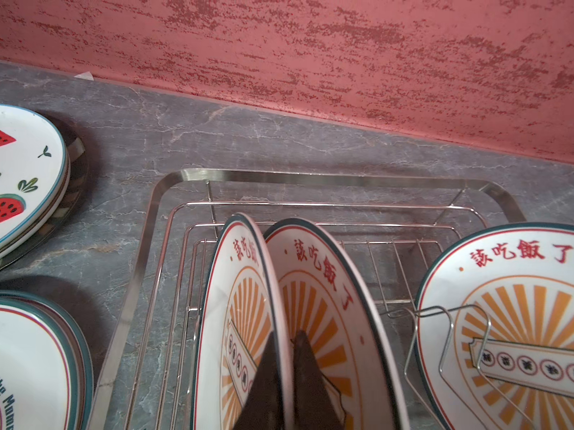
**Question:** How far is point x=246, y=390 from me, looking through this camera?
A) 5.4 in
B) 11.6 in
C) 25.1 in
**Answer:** A)

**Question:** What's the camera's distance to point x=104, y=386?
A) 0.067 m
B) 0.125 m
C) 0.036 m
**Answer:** B)

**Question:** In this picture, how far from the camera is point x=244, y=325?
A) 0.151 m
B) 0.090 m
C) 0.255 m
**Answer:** A)

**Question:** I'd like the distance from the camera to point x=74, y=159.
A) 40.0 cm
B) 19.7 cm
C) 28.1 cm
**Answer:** C)

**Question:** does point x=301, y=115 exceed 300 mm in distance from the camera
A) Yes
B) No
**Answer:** A)

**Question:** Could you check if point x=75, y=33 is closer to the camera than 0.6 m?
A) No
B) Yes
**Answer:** B)

